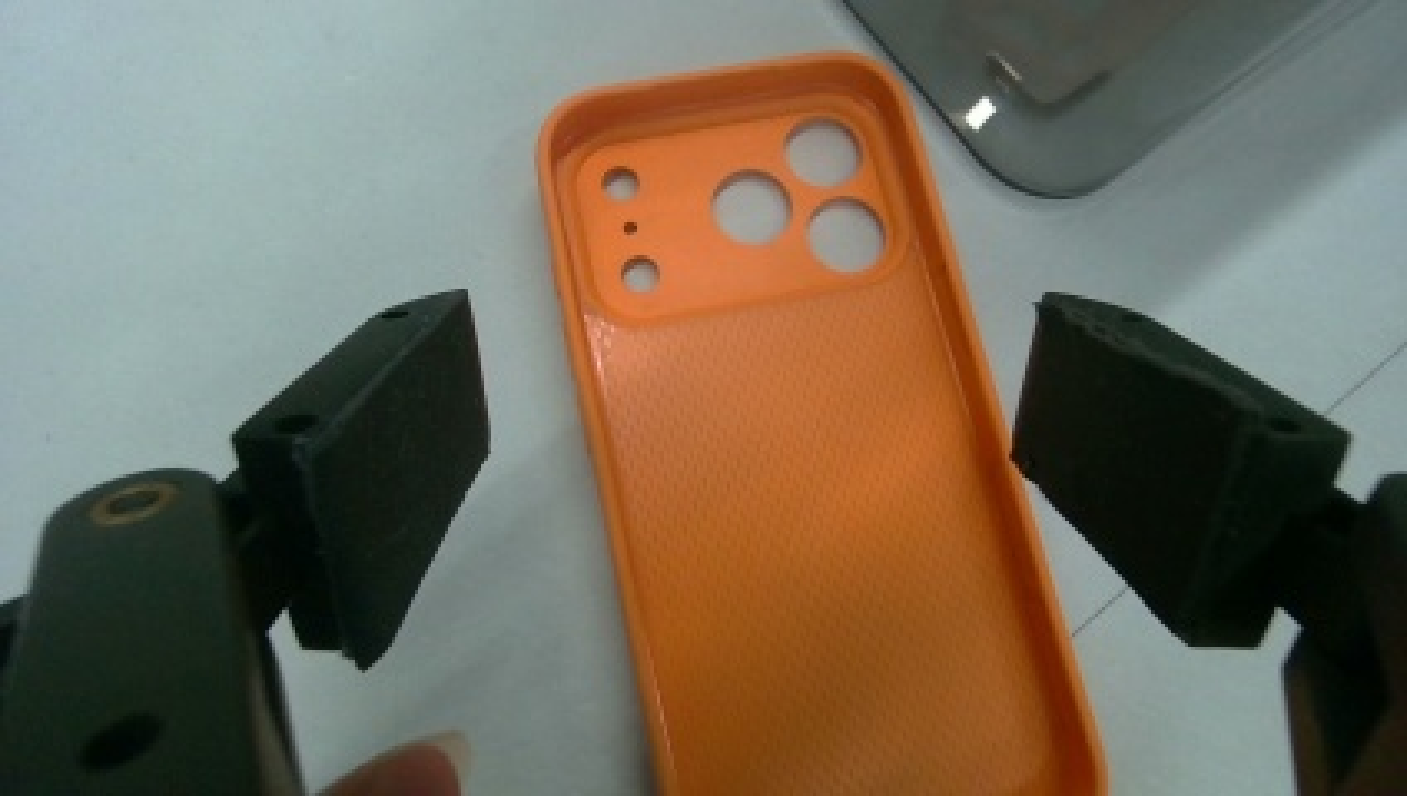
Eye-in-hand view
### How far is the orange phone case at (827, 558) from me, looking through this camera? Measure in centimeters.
roughly 13.6 centimeters

